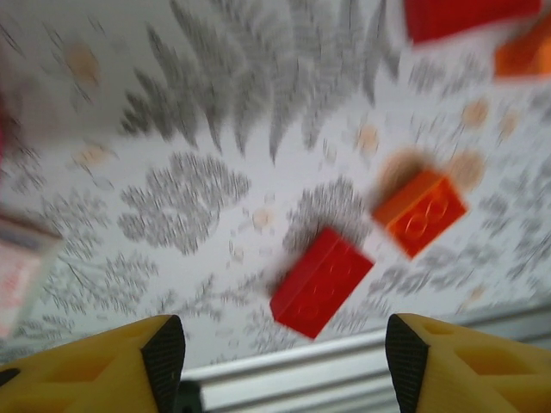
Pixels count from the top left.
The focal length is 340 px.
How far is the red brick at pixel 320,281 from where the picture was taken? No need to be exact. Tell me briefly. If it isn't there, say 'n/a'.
Roughly 8 inches from the viewpoint.

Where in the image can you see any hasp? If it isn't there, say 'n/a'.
n/a

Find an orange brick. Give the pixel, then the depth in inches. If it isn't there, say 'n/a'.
420,212, 8 inches

